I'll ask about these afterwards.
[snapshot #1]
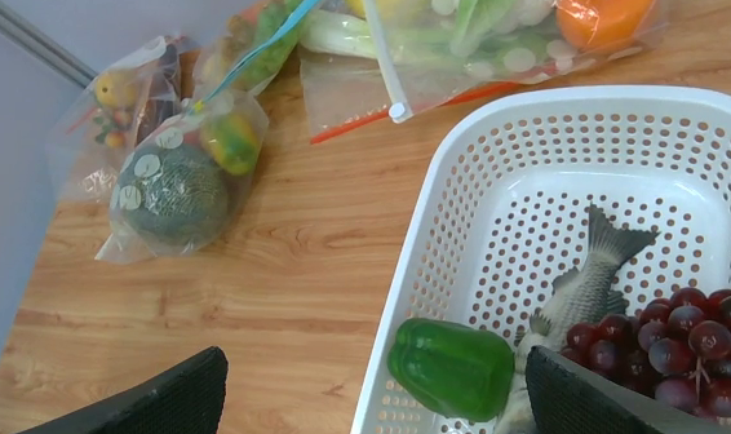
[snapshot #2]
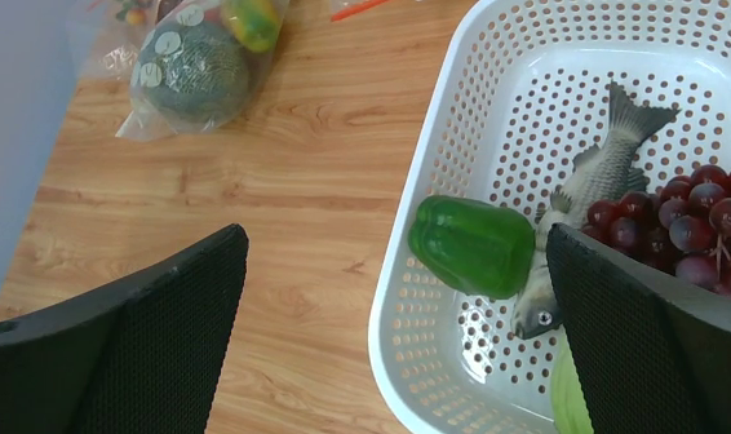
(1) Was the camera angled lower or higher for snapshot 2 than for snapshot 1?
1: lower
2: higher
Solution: 1
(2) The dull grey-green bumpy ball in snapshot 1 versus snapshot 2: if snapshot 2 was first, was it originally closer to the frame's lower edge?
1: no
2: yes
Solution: 1
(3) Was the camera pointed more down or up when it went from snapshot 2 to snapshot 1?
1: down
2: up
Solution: 2
